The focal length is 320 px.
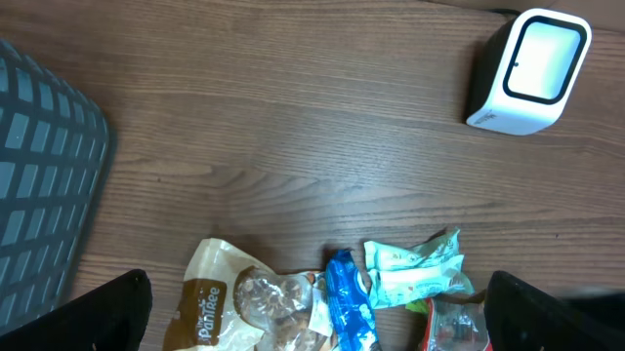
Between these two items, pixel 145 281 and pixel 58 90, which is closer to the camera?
pixel 145 281

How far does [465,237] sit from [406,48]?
0.26m

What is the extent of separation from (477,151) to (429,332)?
233 mm

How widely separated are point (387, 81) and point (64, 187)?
37.6cm

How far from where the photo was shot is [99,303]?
7.3cm

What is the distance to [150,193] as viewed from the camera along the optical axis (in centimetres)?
38.8

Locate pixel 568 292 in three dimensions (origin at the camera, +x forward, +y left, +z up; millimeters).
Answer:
(410, -333, -151)

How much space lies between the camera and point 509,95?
0.35 metres

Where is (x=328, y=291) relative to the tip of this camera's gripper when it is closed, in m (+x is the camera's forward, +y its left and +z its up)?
(0.264, -0.018, -0.096)

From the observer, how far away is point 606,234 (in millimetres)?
418

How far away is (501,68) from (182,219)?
0.41m

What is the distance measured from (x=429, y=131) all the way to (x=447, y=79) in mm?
75

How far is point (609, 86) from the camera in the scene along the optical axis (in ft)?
1.42

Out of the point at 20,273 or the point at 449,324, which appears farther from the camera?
the point at 449,324

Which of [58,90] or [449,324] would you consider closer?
[58,90]

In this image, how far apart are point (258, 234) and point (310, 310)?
0.356ft

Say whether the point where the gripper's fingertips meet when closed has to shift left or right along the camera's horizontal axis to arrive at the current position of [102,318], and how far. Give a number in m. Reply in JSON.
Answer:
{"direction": "left", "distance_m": 0.049}

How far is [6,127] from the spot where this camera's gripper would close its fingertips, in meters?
0.26

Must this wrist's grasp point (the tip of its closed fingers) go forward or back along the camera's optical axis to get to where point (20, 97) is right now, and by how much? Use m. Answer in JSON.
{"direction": "forward", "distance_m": 0.132}

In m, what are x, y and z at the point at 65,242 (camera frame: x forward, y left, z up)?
(0.320, 0.253, -0.067)

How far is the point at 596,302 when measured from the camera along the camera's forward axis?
0.24m

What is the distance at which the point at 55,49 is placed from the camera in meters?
0.39

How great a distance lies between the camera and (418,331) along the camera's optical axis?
397 mm

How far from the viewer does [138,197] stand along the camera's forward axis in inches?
15.23

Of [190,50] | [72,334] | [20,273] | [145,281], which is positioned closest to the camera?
[72,334]

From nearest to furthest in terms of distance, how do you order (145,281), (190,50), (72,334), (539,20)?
(72,334)
(145,281)
(539,20)
(190,50)

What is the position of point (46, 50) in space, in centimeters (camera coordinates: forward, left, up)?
(39.1, 33.3, 15.8)
